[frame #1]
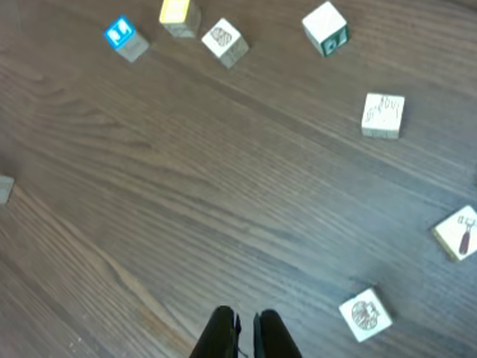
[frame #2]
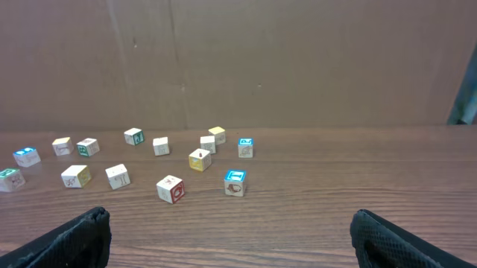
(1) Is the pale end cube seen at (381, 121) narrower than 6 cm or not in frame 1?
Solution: Yes
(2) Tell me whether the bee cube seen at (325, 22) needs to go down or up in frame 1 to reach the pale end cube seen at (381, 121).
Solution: Down
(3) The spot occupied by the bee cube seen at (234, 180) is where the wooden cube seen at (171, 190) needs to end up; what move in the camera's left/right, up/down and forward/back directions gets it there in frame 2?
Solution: Right: 9.7 cm, up: 1.4 cm, forward: 1.1 cm
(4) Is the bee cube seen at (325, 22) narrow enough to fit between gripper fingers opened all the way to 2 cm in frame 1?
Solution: No
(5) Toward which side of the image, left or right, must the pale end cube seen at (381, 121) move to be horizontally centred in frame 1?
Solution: Left
